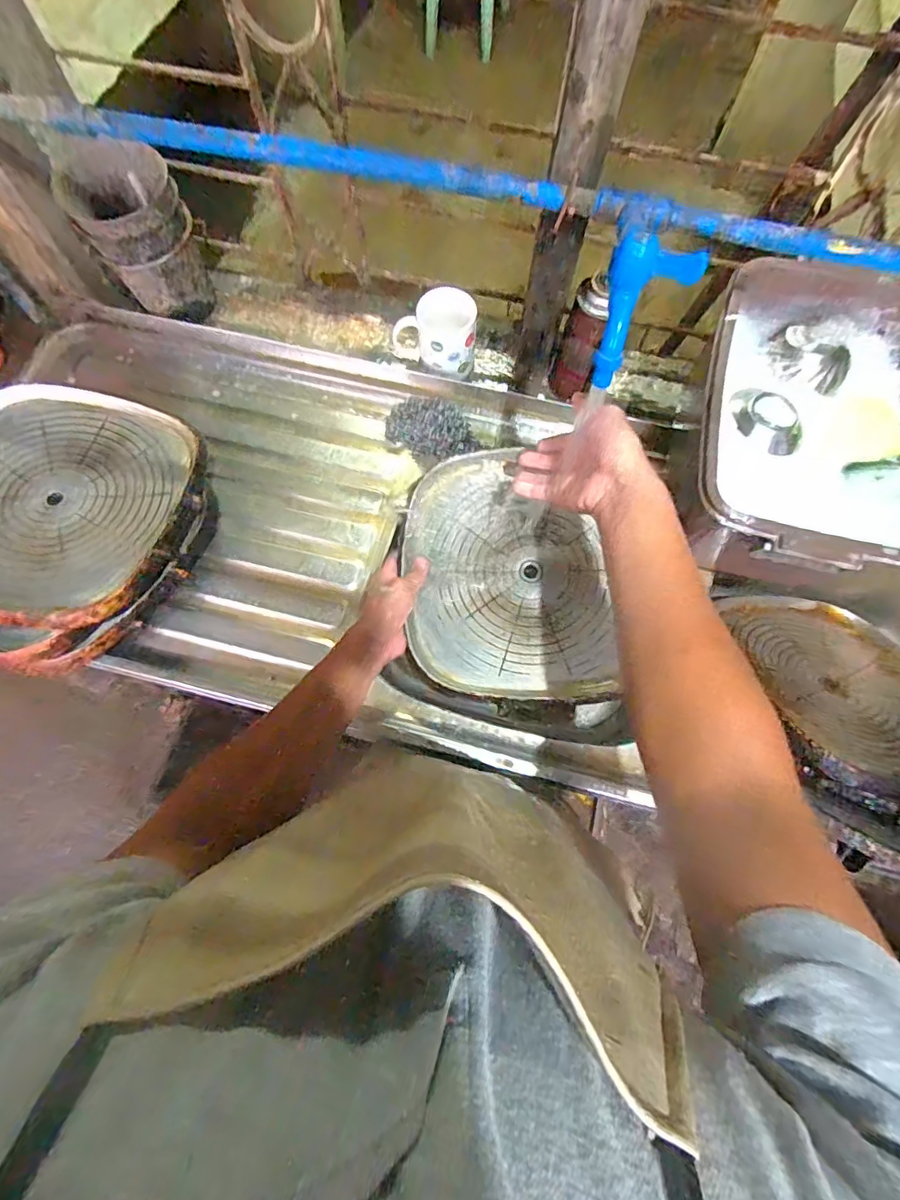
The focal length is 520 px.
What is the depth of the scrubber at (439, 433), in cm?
73.1
